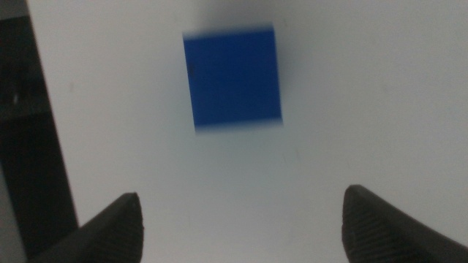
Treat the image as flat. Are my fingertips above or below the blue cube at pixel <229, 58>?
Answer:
Below.
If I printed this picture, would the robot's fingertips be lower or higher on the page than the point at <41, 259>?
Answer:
Higher.
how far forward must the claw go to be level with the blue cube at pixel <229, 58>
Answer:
About 85 millimeters.
